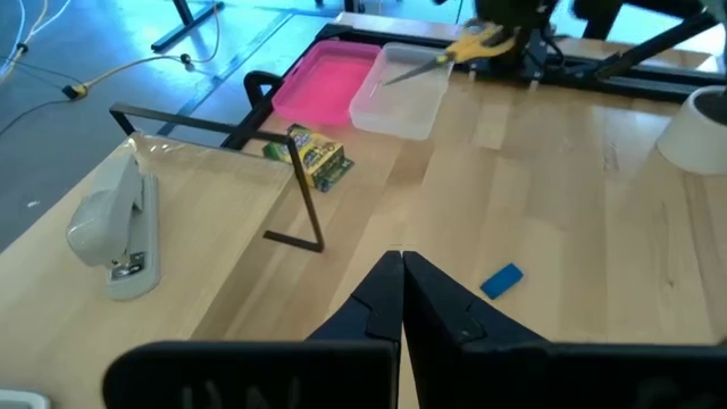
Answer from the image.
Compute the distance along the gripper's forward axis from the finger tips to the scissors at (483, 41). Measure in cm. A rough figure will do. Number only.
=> 37
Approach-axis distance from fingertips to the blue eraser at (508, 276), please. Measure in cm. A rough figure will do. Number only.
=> 27
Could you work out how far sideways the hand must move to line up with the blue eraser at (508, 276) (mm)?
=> 149 to the right
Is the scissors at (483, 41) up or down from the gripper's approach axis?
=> up
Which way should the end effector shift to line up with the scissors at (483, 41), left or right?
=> right
